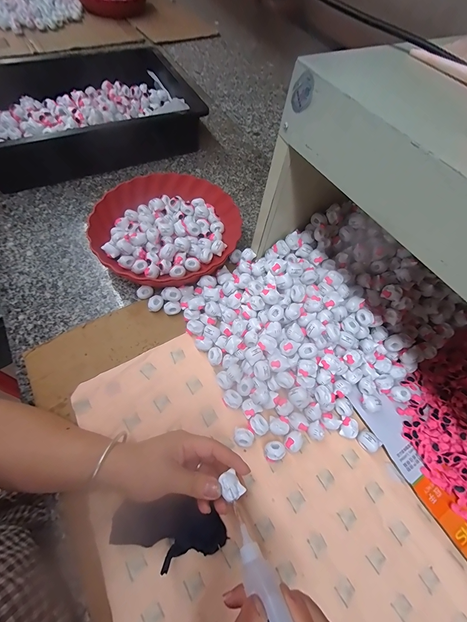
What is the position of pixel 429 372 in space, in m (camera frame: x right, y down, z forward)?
(0.290, 0.090, 0.383)

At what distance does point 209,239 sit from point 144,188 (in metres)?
0.160

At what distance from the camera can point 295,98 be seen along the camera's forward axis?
0.772 feet

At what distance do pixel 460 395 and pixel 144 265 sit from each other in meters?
0.496

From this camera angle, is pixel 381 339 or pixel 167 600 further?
pixel 381 339

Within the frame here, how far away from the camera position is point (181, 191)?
1.647 feet

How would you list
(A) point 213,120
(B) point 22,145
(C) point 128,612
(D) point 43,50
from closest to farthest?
(C) point 128,612 < (B) point 22,145 < (A) point 213,120 < (D) point 43,50

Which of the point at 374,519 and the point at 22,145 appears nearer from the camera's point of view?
the point at 374,519

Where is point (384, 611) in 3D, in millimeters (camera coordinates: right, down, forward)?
(156, 311, 268)

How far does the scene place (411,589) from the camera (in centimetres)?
27.7

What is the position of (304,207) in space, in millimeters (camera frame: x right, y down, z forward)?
(105, -154, 386)

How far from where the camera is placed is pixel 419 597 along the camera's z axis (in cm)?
27.5

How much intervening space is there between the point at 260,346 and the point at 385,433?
0.642 feet

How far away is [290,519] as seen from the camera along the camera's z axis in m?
0.297

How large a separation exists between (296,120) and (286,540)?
1.439 feet

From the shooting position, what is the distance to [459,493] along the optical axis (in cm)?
30.5

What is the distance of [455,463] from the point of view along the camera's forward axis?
0.320 metres

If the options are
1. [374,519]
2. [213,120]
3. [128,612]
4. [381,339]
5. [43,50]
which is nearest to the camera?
[128,612]

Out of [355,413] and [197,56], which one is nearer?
[355,413]

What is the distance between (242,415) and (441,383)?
0.286m

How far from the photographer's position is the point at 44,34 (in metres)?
0.769

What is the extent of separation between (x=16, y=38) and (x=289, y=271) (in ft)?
3.581

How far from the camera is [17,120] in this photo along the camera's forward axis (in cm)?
47.3
